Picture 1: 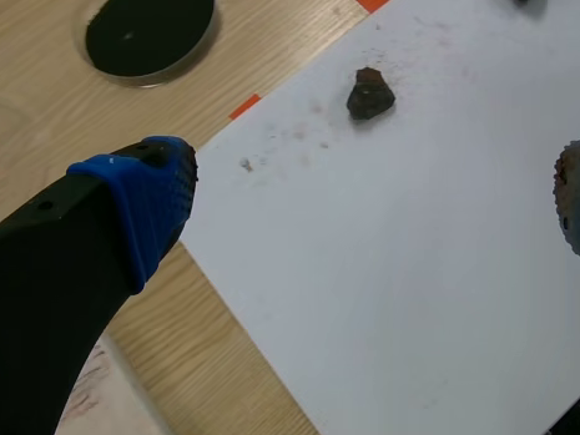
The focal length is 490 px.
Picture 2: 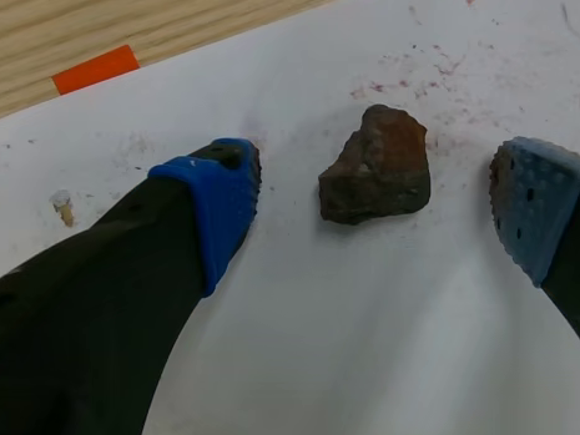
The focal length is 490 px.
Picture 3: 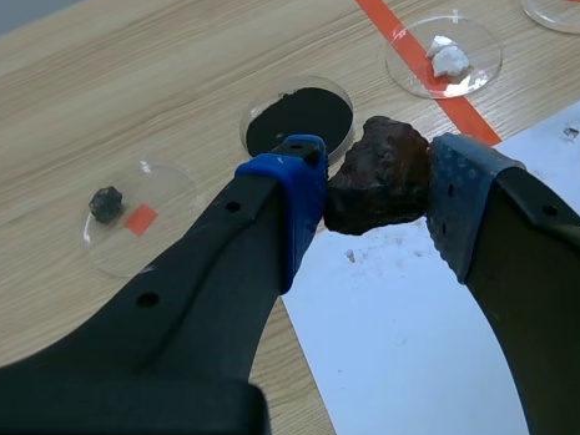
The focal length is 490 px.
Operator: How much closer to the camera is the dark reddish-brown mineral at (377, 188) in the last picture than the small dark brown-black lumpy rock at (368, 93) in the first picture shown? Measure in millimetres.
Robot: 114
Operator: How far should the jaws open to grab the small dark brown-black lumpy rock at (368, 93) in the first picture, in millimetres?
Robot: 22
